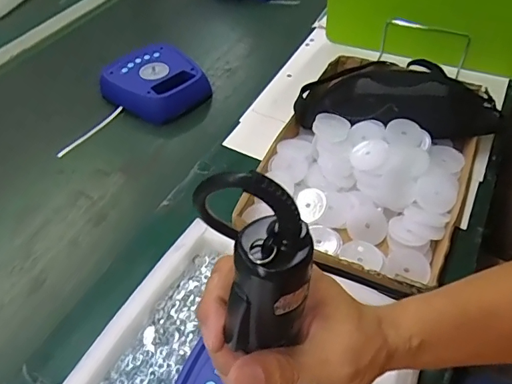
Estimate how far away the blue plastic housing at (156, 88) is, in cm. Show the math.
Edges: (111, 104), (191, 59)
Physical span ≈ 15.7 cm
Span in the image = √((191 − 111)² + (104 − 59)²) = 92 px
Focal length ≈ 440 px
Distance = focal length × physical span / span in the image = 440 × 15.7 / 92 = 75.1 cm
